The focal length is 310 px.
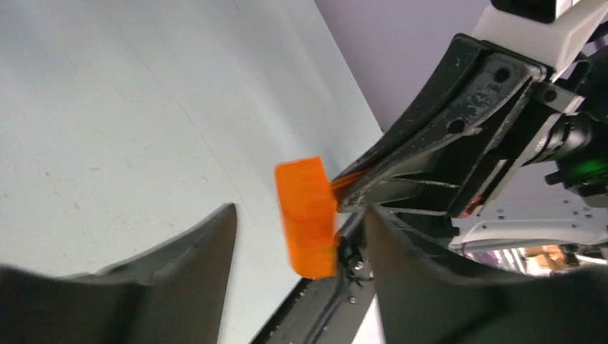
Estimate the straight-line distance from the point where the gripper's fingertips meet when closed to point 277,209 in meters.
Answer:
0.286

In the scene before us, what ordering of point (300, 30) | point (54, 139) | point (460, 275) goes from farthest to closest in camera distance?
point (300, 30), point (54, 139), point (460, 275)

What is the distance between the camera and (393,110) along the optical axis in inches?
30.12

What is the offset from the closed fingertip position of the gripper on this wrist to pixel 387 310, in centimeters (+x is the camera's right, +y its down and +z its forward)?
(3.1, 3.1, -3.9)

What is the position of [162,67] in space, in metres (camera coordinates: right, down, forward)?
(-0.171, -0.124, 0.364)

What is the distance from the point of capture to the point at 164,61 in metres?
0.369

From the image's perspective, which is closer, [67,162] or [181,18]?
[67,162]

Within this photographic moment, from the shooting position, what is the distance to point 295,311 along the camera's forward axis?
0.397m

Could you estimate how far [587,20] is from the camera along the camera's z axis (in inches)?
5.96

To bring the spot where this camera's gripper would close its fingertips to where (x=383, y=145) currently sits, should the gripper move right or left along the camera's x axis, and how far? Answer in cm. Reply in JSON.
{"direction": "right", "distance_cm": 4.8}

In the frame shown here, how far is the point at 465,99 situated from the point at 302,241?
0.390ft

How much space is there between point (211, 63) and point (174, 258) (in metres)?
0.390

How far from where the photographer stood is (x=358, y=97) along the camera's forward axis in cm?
68.9

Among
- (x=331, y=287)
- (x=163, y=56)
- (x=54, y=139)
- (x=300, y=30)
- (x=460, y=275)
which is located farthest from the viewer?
(x=300, y=30)

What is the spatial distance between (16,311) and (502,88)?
19.3cm

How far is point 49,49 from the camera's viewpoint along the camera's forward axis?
28.6 centimetres

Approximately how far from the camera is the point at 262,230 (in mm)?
402

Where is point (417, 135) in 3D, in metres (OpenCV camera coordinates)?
(0.065, -0.022, 0.180)

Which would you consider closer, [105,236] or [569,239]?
[105,236]

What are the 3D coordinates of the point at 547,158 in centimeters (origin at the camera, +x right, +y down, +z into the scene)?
(17.4, -1.0, 22.1)

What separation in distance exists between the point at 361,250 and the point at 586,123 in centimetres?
34.6

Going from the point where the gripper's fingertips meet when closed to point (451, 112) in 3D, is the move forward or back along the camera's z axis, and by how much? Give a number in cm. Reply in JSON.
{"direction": "forward", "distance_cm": 2.4}

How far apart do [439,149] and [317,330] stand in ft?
1.073

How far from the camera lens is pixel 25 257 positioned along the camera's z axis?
0.771ft

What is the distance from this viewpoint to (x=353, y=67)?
2.509 feet

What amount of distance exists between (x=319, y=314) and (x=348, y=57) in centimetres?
59.4
